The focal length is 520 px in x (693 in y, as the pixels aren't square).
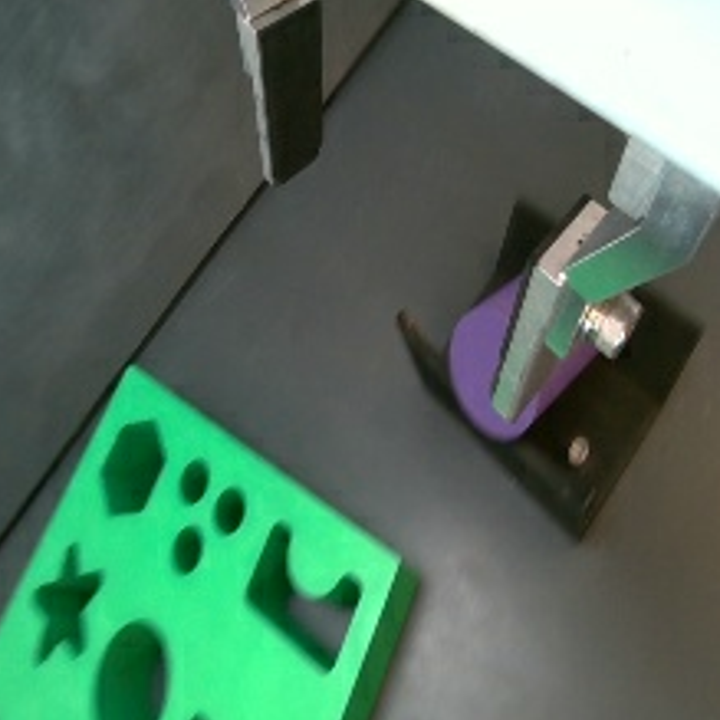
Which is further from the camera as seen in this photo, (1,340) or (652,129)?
(1,340)

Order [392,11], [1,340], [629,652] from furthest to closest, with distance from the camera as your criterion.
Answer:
[392,11] > [1,340] > [629,652]

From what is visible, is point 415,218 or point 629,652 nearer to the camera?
point 629,652

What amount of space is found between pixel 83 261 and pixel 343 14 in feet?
0.886

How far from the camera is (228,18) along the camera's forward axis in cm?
42.2

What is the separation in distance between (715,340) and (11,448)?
51.1 cm

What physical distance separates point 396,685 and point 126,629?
0.165 m

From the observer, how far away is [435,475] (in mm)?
328

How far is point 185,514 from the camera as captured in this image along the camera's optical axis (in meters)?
0.318

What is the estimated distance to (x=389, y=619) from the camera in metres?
0.279

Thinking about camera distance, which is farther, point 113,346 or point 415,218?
point 113,346

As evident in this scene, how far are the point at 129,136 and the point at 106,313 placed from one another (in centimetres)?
11.0

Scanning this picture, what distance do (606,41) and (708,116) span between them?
0.015m

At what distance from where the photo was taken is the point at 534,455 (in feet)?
0.833

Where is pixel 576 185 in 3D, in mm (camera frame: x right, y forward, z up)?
(152, 359, 91)

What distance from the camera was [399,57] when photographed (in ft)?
1.486

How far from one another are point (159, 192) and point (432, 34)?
0.836 ft

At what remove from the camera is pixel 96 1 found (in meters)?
0.394

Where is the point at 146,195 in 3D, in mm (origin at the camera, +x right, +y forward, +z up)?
(-176, 422, 102)

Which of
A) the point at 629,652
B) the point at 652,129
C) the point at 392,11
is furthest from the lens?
the point at 392,11

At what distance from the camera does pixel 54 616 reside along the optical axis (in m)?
0.336

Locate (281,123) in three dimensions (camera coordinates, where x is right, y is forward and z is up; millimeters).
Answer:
(-24, 155, 53)

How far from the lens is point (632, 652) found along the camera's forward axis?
26.5cm
